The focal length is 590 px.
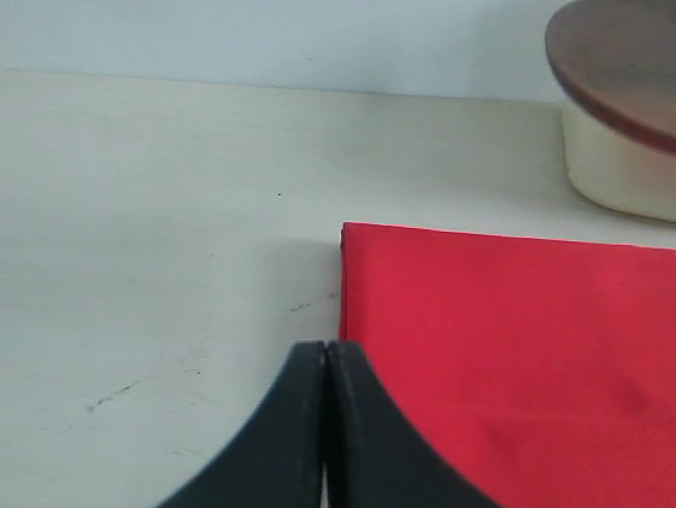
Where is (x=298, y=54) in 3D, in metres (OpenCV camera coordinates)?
(-0.043, -0.216, 0.636)

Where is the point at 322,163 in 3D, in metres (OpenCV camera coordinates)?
(-0.014, -0.082, 0.535)

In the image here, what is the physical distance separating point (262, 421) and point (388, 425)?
1.8 centimetres

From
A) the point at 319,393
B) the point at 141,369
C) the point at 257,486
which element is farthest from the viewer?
the point at 141,369

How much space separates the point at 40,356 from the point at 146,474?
0.104 meters

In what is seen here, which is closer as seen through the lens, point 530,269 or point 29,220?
point 530,269

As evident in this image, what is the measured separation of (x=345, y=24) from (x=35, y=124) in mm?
323

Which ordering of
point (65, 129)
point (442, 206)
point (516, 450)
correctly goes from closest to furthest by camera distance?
point (516, 450), point (442, 206), point (65, 129)

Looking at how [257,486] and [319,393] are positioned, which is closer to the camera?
[257,486]

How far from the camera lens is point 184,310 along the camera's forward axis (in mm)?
376

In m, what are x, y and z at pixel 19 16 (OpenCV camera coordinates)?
(-0.335, -0.250, 0.614)

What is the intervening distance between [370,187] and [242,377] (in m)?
0.226

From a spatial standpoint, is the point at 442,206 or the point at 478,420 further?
the point at 442,206

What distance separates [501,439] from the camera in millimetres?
299

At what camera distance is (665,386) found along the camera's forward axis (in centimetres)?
32.9

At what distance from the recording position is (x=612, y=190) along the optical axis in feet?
1.598

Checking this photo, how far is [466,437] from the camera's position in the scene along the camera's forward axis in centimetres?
29.8

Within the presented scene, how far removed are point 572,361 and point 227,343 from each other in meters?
0.198

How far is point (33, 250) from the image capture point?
0.413m

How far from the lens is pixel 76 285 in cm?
38.8

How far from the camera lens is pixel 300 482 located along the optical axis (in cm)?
7.1

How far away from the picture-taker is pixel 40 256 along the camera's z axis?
1.341ft

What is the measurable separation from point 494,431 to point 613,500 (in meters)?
0.057
